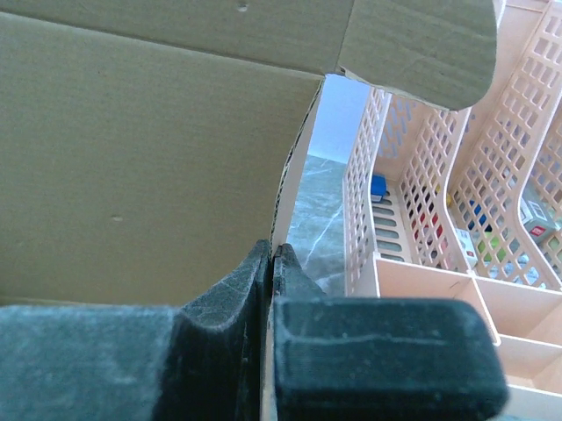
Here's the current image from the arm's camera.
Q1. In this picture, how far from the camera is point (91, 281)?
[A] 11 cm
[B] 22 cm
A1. [B] 22 cm

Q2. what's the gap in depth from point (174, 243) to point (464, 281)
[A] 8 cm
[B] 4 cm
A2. [A] 8 cm

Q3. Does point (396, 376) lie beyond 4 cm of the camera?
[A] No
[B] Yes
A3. [A] No

